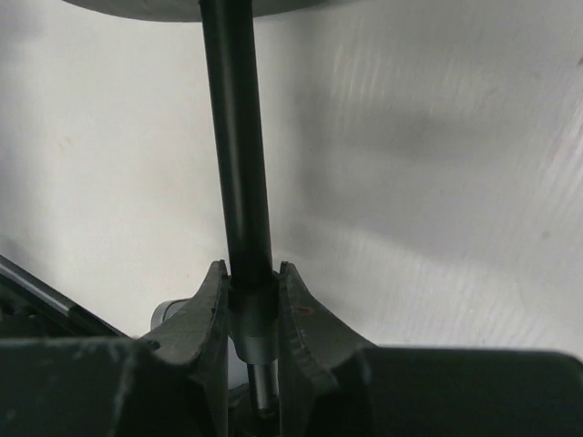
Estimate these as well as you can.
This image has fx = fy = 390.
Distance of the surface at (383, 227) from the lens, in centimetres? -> 18.3cm
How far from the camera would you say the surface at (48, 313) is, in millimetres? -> 349mm
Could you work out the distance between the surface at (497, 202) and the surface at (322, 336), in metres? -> 0.113m
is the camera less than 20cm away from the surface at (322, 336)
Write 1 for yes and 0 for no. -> 1
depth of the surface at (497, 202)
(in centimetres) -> 16.0cm
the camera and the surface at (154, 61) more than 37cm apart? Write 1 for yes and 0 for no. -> 0
